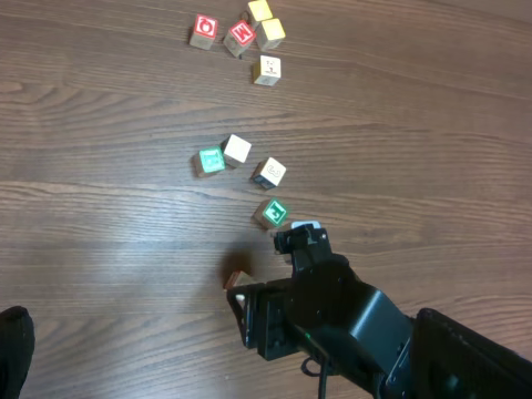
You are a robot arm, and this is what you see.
The whitish block at <235, 147> is approximately 1.4 in in width.
The range from the camera to the whitish block at <235, 147> is 18.7 in.
The 3D distance between the green block at <211, 154> and the pale block at <267, 175> comes to 3.2 in.
From the lens, the green block at <211, 154> is about 18.2 in away.
